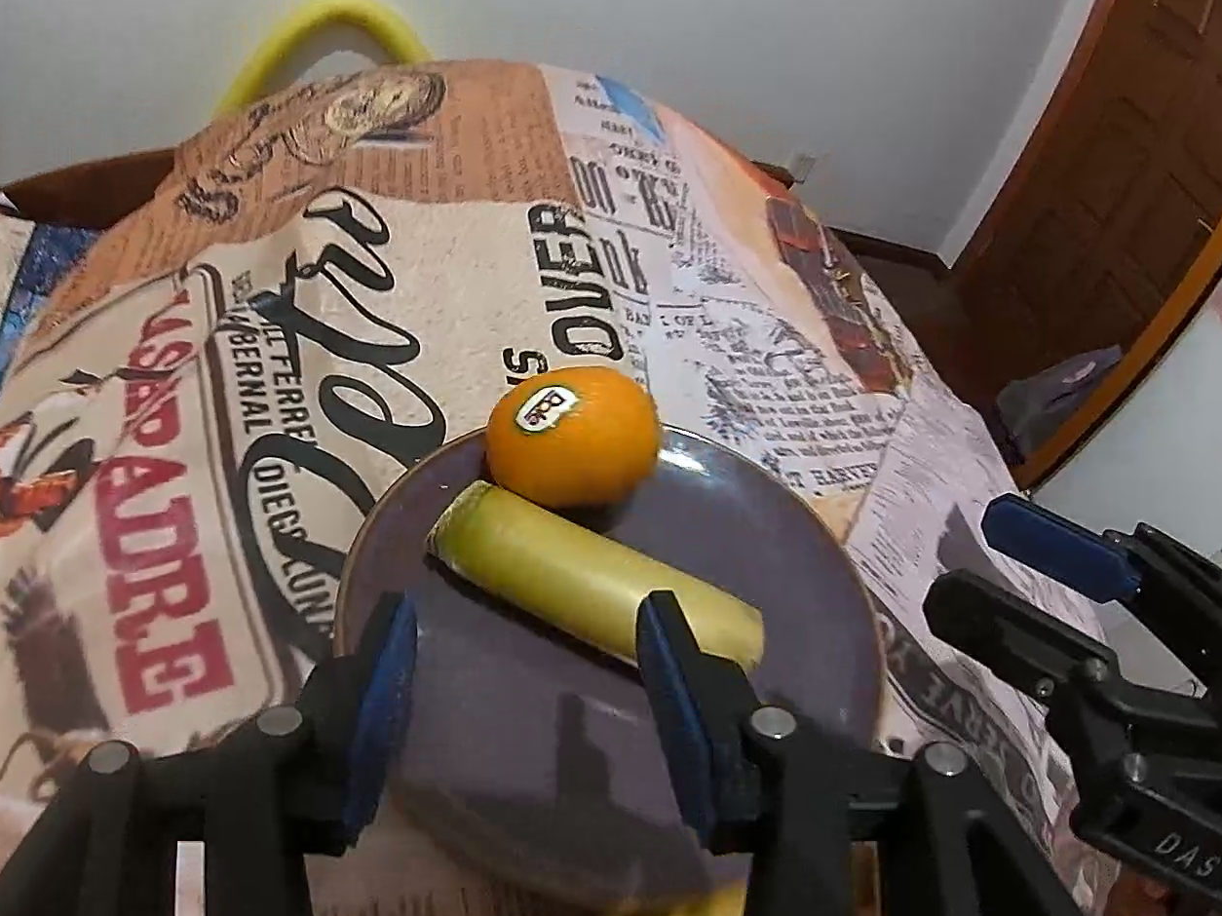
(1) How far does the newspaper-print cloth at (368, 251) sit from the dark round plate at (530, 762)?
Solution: About 10.4 inches apart.
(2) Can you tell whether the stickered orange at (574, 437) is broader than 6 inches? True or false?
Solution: False
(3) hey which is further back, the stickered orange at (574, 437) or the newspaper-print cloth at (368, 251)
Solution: Looks like the newspaper-print cloth.
